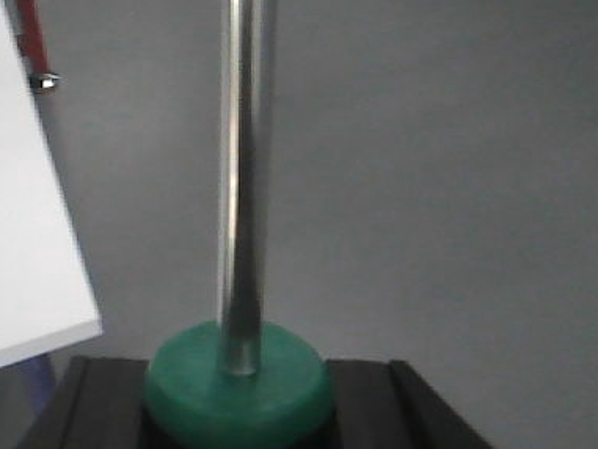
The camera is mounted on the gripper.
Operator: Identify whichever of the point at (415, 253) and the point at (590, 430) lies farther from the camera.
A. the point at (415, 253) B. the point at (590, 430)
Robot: A.
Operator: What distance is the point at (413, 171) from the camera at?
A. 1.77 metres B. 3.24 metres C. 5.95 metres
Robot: A.
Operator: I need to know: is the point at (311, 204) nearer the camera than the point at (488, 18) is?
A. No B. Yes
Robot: B.
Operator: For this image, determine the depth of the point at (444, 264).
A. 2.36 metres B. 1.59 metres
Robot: B.
